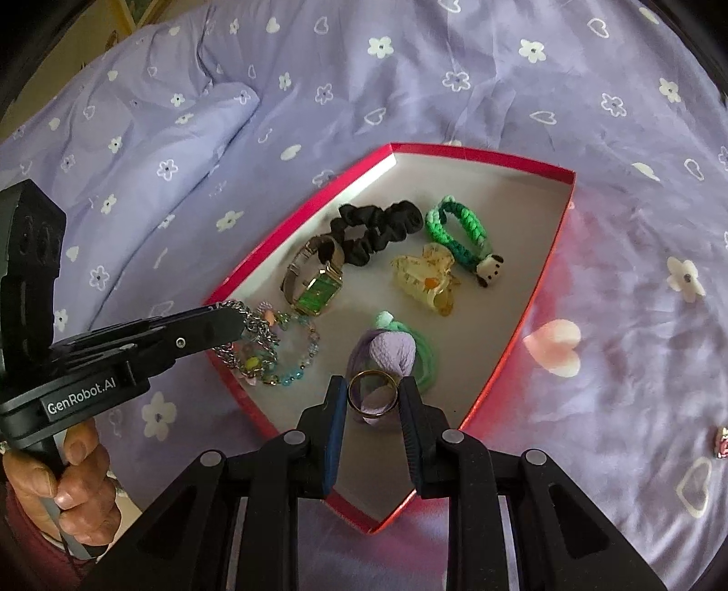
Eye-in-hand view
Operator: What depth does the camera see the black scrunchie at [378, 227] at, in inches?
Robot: The camera is 8.1 inches from the black scrunchie at [378, 227].
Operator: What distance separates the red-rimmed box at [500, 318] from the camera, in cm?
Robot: 15.1 centimeters, roughly.
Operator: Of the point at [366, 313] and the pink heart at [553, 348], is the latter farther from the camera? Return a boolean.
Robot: False
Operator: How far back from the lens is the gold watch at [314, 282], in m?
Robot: Roughly 0.182 meters from the viewpoint.
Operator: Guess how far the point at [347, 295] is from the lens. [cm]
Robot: 19.8 centimeters, roughly.
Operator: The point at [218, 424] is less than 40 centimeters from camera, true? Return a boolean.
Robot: True
